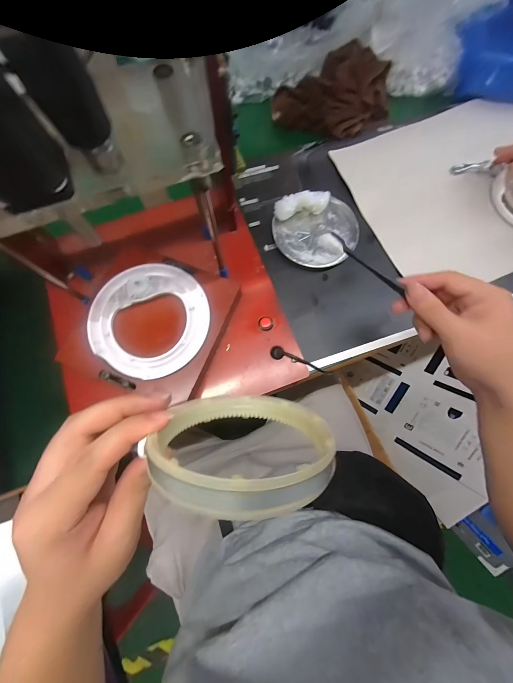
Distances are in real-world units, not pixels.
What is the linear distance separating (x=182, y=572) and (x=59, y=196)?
0.543 metres

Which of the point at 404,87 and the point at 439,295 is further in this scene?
the point at 404,87

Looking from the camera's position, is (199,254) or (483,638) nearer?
(483,638)

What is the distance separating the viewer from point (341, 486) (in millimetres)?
398

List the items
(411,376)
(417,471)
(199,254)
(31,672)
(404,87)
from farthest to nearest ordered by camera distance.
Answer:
(411,376)
(417,471)
(404,87)
(199,254)
(31,672)

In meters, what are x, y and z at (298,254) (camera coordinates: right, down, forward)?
(0.064, -0.133, 0.399)

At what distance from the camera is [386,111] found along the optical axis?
46.0 cm

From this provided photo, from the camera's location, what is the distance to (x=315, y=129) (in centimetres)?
47.9

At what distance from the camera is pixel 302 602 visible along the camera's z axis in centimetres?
26.9

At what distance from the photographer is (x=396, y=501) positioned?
401 mm

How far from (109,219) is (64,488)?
1.033 feet

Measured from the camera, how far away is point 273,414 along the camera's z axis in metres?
0.232

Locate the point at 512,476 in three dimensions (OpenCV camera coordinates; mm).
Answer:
(259, 137, 265)

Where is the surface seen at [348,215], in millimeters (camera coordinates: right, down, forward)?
(145, -199, 411)

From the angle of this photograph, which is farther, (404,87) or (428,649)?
(404,87)

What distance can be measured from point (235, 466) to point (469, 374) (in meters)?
0.372

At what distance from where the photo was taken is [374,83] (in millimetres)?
411

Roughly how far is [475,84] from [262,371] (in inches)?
24.27

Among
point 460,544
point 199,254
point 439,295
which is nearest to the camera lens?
point 439,295

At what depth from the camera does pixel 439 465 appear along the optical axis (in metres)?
0.687

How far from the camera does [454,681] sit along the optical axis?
0.575 ft

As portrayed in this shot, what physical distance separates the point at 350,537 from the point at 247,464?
190mm

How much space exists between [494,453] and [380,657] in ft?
0.695
